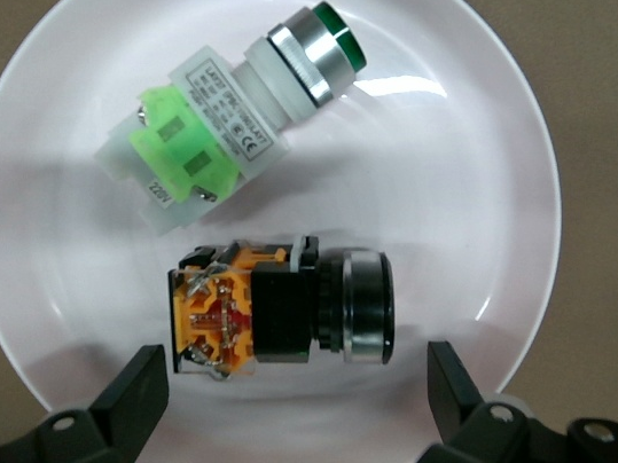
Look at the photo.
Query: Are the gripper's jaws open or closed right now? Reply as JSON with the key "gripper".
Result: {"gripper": "open"}
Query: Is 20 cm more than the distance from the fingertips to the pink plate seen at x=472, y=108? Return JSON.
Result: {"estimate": true}
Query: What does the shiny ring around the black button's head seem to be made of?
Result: Metal
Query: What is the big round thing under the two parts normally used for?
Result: Serving or holding food
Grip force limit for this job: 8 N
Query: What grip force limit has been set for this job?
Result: 8 N
